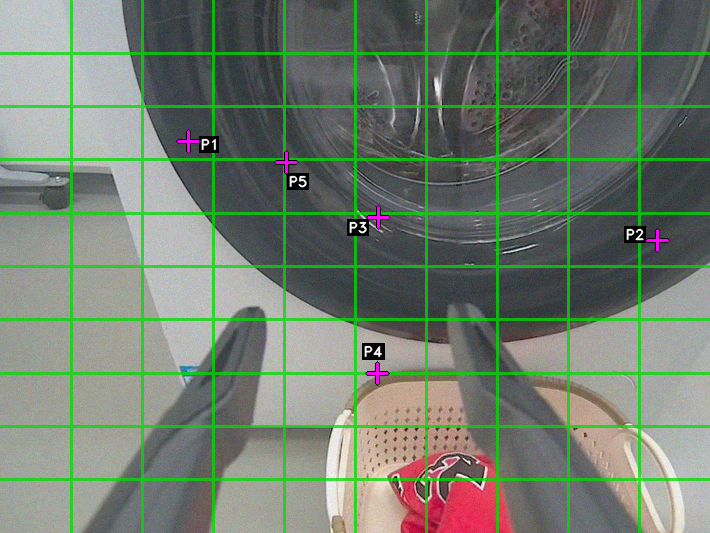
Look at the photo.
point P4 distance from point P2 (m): 0.285
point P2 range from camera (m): 0.369
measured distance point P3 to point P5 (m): 0.089
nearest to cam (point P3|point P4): point P3
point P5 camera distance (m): 0.368
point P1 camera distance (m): 0.345
